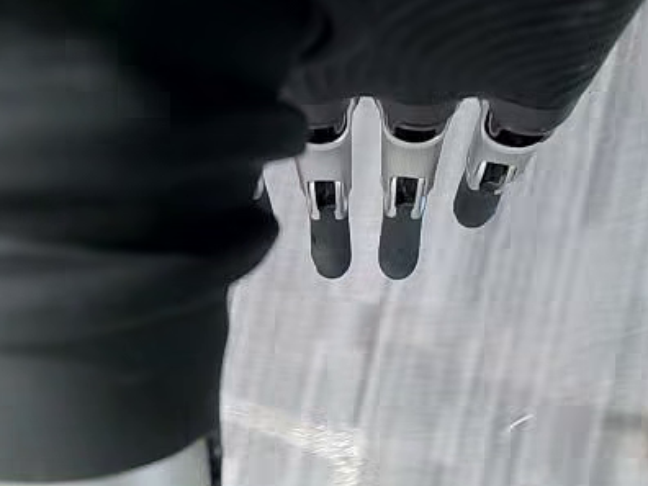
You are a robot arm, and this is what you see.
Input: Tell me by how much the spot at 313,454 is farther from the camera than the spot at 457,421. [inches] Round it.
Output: about 4 inches
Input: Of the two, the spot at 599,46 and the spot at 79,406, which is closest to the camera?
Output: the spot at 79,406
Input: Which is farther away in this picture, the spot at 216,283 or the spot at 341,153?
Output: the spot at 341,153
